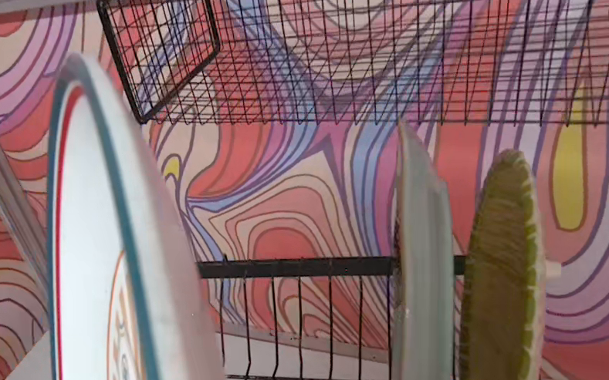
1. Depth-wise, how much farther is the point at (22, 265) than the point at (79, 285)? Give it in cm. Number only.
64
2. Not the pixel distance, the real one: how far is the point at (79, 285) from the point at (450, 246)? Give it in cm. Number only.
17
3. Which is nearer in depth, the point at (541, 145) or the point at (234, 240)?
point at (541, 145)
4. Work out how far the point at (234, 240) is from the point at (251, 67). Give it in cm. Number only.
22
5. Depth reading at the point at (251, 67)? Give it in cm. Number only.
57
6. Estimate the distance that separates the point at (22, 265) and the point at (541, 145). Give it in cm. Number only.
76
